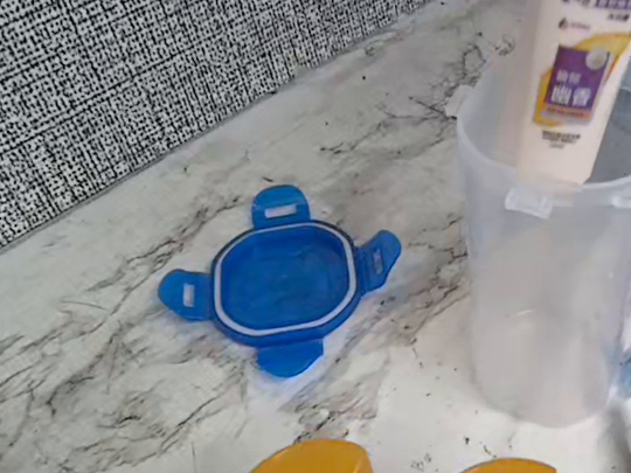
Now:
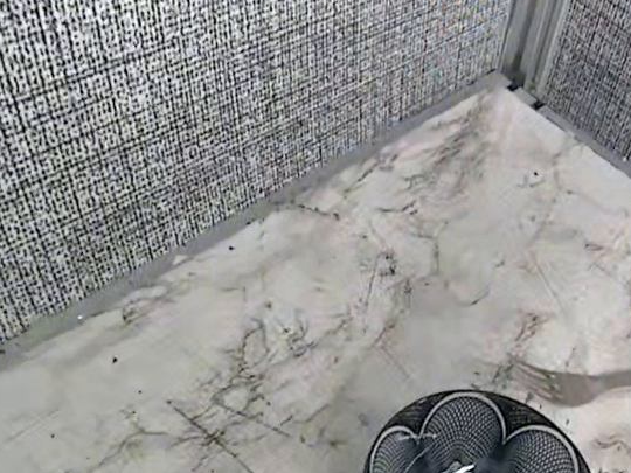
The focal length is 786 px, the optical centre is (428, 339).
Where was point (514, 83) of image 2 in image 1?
out of view
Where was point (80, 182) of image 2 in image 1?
out of view
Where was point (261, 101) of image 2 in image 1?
out of view
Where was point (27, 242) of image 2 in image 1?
out of view
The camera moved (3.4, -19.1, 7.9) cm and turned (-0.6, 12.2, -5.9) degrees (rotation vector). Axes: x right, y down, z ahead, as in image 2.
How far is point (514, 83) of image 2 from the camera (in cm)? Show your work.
Match in image 1: out of view, so can't triangulate
Depth by eye ≈ 71.7 cm
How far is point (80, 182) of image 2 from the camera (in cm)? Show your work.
Match in image 1: out of view, so can't triangulate
Depth by eye ≈ 43.6 cm
